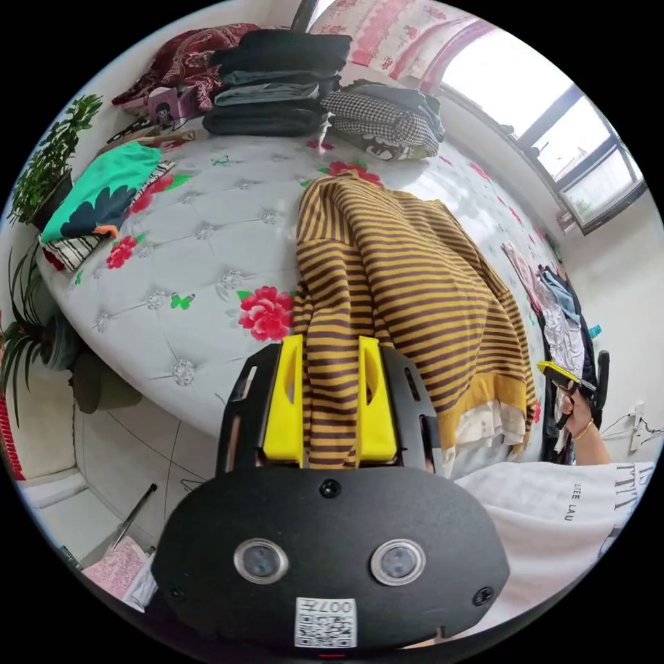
Estimate depth: pixel column 229, row 366. Answer: roughly 21.9 cm
Pixel column 198, row 337 and pixel column 429, row 193: which of them is farther from the lens? Answer: pixel column 429, row 193
hey which is further back, pixel column 223, row 366 or pixel column 390, row 445 Answer: pixel column 223, row 366
Is pixel column 172, row 326 nearer to the point the photo was taken from than pixel column 220, row 206? True or false? Answer: true
